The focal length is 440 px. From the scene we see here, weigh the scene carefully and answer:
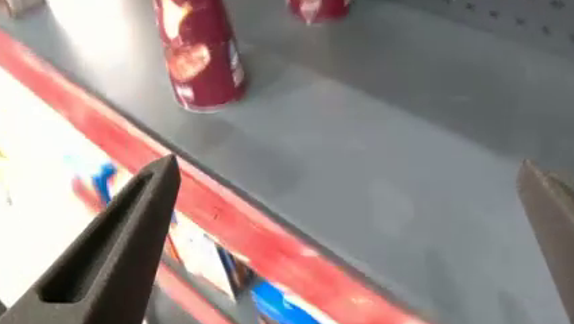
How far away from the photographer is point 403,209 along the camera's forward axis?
0.931 feet

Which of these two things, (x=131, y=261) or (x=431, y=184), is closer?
(x=131, y=261)

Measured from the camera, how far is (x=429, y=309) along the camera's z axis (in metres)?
0.237

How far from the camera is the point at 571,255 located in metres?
0.092

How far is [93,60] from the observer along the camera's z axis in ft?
1.433

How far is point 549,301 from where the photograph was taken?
0.230m

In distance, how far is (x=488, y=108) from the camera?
0.339m

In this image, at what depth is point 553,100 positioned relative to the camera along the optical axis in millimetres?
337

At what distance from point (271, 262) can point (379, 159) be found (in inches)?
4.16

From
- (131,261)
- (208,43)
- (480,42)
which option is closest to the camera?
(131,261)

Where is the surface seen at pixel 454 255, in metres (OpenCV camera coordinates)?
(0.102, 0.057, 0.257)

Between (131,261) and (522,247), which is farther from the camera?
(522,247)

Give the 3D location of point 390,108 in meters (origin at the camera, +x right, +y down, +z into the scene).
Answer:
(0.083, -0.042, 0.351)

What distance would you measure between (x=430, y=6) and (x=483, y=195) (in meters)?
0.259

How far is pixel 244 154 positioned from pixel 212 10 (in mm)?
102

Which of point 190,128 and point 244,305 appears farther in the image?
point 244,305

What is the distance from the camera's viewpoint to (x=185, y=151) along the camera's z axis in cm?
34.1

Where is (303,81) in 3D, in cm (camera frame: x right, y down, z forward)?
(1.5, -6.9, 38.6)

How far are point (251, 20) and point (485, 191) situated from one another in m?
0.293

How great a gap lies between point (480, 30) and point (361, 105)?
0.527 ft

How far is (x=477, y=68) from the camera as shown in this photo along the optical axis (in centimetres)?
37.5

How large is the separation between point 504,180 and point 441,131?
0.060 m

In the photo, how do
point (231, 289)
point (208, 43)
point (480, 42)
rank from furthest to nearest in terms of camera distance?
point (231, 289) > point (480, 42) > point (208, 43)
